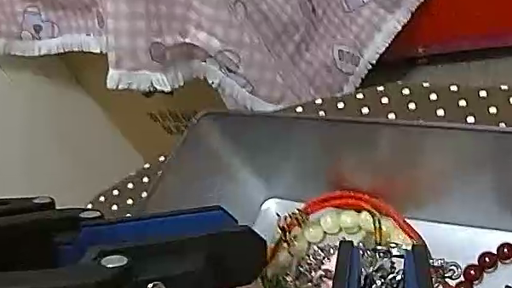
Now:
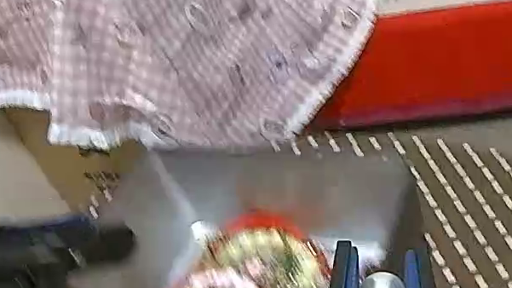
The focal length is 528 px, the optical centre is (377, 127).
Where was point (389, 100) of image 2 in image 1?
[470, 27]
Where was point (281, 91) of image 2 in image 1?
[356, 20]
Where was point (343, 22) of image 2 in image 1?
out of view
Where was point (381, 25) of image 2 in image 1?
out of view
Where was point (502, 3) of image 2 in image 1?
out of view
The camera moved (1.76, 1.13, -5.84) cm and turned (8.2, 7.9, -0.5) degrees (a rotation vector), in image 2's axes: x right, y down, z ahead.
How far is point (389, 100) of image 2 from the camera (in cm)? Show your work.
Match in image 1: (470, 27)
Lens distortion: small
Without the rotation = (470, 27) rotated by (-8.2, -7.9, 0.5) degrees = (396, 105)
Shift in x = 396 − 389 = 7 px, too small to triangulate
Estimated depth ≈ 128.4 cm
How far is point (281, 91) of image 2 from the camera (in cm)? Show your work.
Match in image 1: (356, 20)
Lens distortion: small
Without the rotation = (356, 20) rotated by (-8.2, -7.9, 0.5) degrees = (284, 96)
Shift in y = 96 − 91 = 5 px, too small to triangulate
Estimated depth ≈ 114.5 cm
